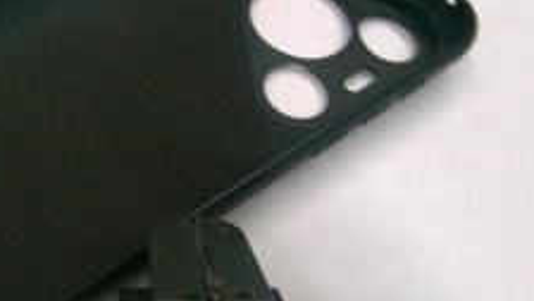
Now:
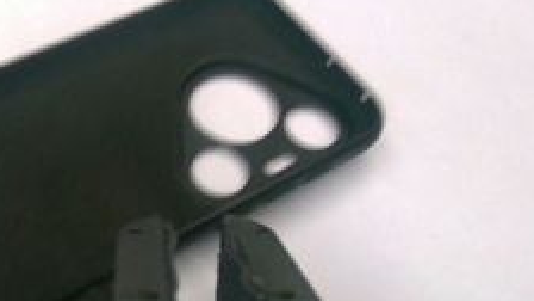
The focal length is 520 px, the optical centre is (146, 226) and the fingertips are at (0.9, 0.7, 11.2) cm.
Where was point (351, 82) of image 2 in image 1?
out of view
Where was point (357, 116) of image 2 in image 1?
[441, 24]
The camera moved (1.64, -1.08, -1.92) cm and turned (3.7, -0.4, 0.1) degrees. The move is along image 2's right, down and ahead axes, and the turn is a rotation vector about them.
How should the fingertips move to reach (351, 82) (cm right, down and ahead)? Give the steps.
Match in image 1: out of view, so can't triangulate
Estimated depth ≈ 16.8 cm
Right of the camera = (x − centre x) × depth / focal length = (351 − 146) × 16.8 / 520 = 6.6 cm
Down from the camera = (y − centre y) × depth / focal length = (82 − 226) × 16.8 / 520 = -4.7 cm
Offset = (right, down, depth) − fingertips = (6.6, -4.7, 16.8) − (0.9, 0.7, 11.2) = (5.7, -5.4, 5.6) cm
Between the fingers? no
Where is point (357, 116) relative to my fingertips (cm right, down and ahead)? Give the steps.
Match in image 1: (441, 24)
Lens distortion: small
With the camera's turn undone = (441, 24) rotated by (-3.7, 0.4, -0.1) degrees = (439, 61)
Disparity in x = 439 − 357 = 82 px
Pixels from centre = 439 − 146 = 293 px
Depth = (focal length × move right − pixels from centre × move ahead) / disparity = (520 × 1.64 − 293 × (-1.92)) / 82 = (852.8 − (-562.56)) / 82 = 1415.36 / 82 = 17.3 cm
Right of the camera = (x − centre x) × depth / focal length = (357 − 146) × 17.3 / 520 = 7.0 cm
Down from the camera = (y − centre y) × depth / focal length = (116 − 226) × 17.3 / 520 = -3.7 cm
Offset = (right, down, depth) − fingertips = (7.0, -3.7, 17.3) − (0.9, 0.7, 11.2) = (6.1, -4.4, 6.1) cm
Between the fingers? no
